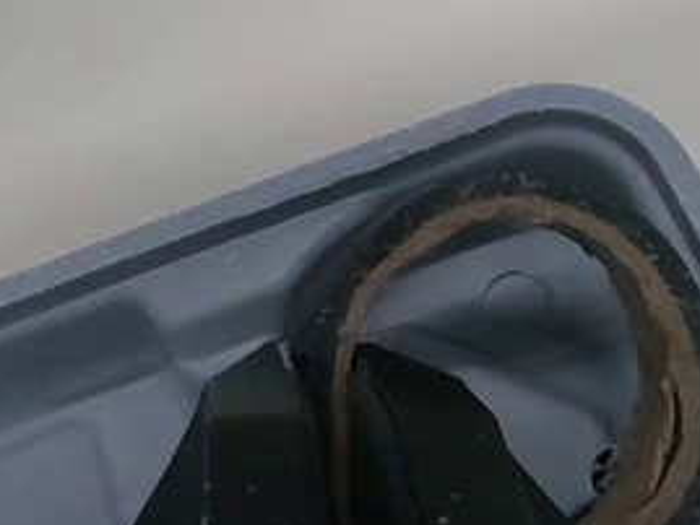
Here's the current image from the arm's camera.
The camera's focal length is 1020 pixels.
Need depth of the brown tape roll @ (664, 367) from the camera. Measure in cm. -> 9.9 cm
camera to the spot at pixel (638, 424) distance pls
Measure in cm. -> 10.1 cm
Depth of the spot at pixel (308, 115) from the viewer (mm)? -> 134 mm
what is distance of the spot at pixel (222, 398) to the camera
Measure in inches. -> 3.3 in
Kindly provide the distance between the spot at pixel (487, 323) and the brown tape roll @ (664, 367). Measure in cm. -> 1.9 cm
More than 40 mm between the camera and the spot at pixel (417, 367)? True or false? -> True
